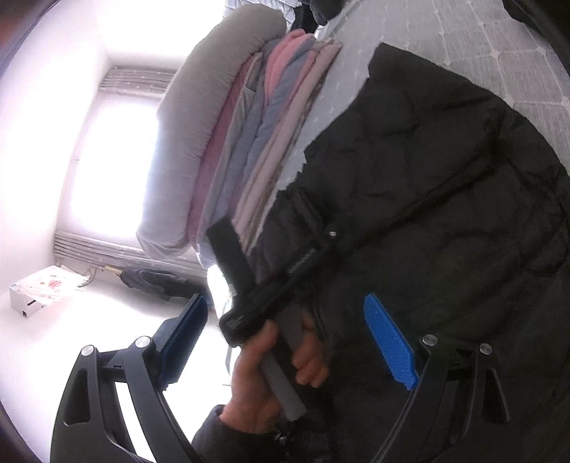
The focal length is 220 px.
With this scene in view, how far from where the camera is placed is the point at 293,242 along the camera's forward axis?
1.267ft

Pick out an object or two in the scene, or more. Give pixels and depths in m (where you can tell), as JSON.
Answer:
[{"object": "grey pillow", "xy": [200, 118], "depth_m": 0.504}, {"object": "cardboard box", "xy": [39, 289]}]

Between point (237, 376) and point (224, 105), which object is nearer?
point (237, 376)

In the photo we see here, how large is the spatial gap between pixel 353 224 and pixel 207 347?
1743 millimetres

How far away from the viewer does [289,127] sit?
54.2cm

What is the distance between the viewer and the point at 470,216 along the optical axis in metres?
0.122

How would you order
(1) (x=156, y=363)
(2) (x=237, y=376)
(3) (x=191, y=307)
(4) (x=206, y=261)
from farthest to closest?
(4) (x=206, y=261), (2) (x=237, y=376), (3) (x=191, y=307), (1) (x=156, y=363)

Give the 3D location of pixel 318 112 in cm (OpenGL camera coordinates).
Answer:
(7.7, 30.6, -46.6)

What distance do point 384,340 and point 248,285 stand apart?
0.143 metres

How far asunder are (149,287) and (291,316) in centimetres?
226.9

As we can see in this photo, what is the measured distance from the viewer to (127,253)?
1.897 m

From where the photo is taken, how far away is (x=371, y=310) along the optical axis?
0.340ft

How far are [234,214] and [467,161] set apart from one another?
2.222 ft

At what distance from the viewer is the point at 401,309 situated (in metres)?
0.163

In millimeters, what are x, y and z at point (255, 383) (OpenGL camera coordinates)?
(-30, -136, -174)

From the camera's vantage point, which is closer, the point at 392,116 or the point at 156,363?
the point at 156,363

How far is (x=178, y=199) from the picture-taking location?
2.055ft

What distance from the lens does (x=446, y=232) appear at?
14.2cm
